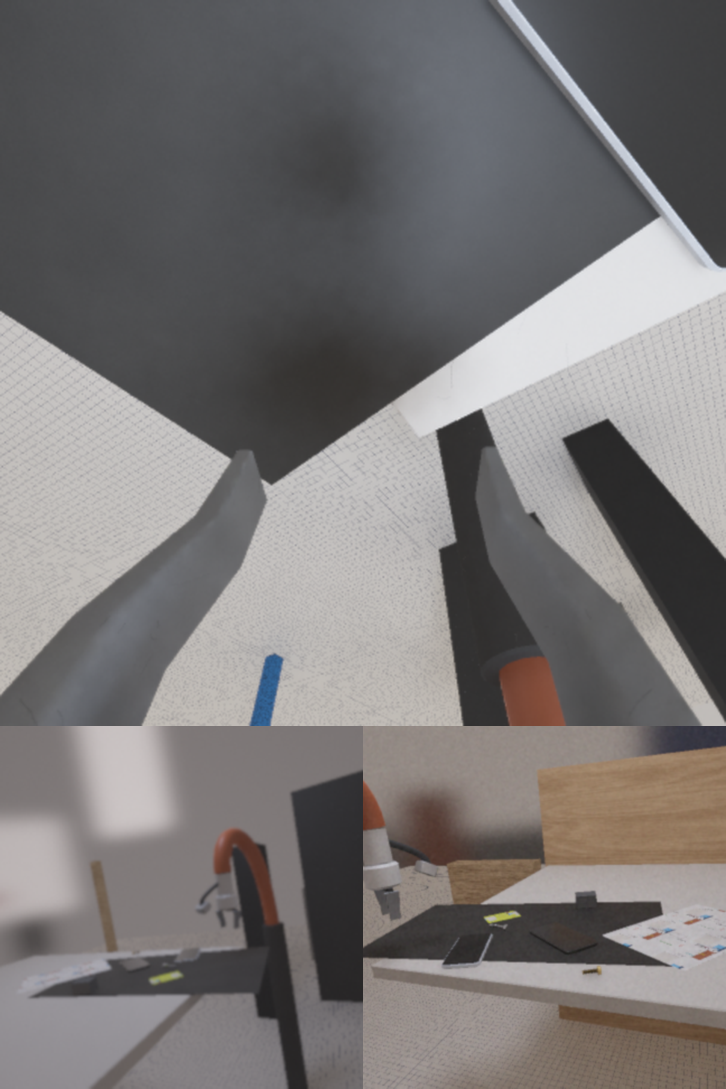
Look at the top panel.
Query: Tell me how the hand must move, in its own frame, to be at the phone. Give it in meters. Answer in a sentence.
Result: The move is 0.119m to the right, 0.094m up and 0.078m forward.
